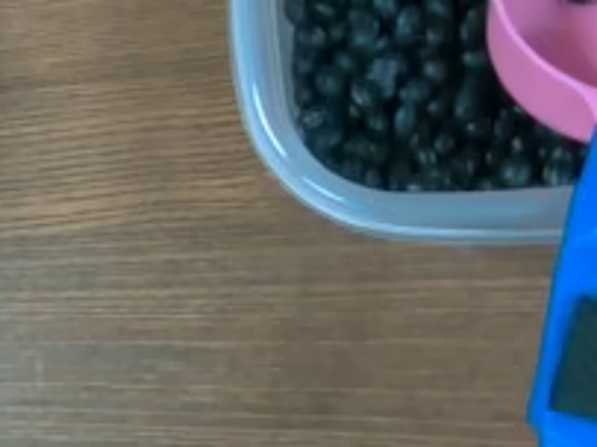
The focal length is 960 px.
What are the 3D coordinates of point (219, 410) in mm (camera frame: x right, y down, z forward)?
(-26, 60, 306)

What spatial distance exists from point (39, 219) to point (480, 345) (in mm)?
147

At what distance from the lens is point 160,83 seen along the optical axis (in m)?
0.324

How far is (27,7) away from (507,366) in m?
0.199

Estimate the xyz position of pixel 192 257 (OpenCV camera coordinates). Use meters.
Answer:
(-0.035, 0.011, 0.314)

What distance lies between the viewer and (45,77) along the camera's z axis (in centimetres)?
32.6

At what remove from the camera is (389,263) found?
312mm

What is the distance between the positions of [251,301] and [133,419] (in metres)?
0.054

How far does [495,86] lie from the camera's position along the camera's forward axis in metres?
0.281

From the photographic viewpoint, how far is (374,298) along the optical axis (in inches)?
12.22

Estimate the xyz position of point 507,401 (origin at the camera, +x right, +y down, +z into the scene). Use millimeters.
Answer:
(61, 54, 304)

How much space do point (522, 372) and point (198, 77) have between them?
0.138 m

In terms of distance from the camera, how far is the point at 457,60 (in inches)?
11.30

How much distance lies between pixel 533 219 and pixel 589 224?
1.6cm

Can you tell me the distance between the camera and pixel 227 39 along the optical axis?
32.6cm

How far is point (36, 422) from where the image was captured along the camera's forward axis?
0.307 m

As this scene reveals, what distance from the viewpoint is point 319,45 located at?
0.905 feet
